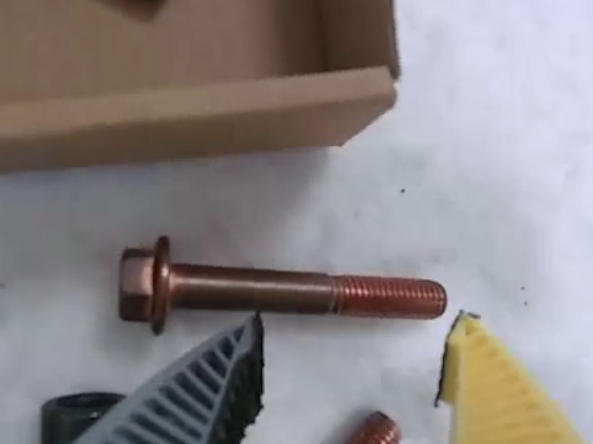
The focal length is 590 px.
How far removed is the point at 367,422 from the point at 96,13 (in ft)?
0.377

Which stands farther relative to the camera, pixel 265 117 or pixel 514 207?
pixel 514 207

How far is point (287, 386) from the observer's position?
141 mm

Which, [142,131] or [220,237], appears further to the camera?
[220,237]

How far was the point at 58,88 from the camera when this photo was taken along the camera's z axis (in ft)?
0.444

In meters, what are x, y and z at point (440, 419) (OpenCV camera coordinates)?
(0.036, 0.049, 0.148)

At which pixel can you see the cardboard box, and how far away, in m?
(140, 127), 0.104 m

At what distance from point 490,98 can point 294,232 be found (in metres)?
0.065

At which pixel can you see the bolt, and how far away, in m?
[272,290], 0.133 m

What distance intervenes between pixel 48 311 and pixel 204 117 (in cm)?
6.1

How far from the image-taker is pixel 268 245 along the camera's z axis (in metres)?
0.143

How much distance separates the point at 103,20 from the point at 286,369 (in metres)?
0.092

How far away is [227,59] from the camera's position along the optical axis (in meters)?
0.144

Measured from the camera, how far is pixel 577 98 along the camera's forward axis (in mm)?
164

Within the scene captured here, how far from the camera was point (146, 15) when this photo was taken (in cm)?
14.1

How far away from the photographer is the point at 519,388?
10.2cm

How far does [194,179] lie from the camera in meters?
0.141

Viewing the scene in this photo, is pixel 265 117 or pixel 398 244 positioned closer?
pixel 265 117

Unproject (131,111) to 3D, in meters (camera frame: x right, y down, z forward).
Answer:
(-0.028, -0.019, 0.101)
